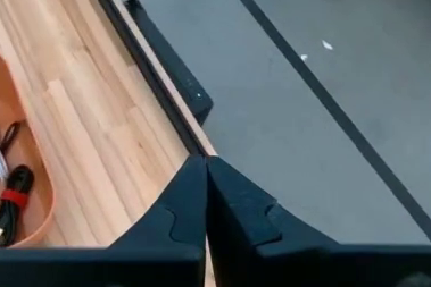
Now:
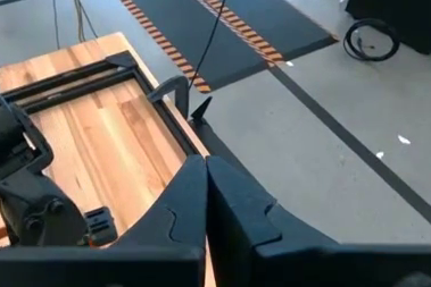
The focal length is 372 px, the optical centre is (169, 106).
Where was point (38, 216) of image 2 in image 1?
moved
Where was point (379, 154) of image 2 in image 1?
[303, 57]
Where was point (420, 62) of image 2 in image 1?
out of view
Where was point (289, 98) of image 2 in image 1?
out of view
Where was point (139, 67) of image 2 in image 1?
out of view
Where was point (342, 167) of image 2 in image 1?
[269, 65]
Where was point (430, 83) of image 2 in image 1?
out of view
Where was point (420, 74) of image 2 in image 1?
out of view
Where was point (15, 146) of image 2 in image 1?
moved
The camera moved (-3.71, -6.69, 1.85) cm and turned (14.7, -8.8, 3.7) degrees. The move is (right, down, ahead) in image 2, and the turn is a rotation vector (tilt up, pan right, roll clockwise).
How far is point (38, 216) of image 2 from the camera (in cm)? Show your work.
In image 1: it moved, so can't triangulate
Depth by eye ≈ 33.9 cm
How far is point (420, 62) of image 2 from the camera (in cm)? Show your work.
In image 1: out of view, so can't triangulate
Depth by eye ≈ 227.7 cm
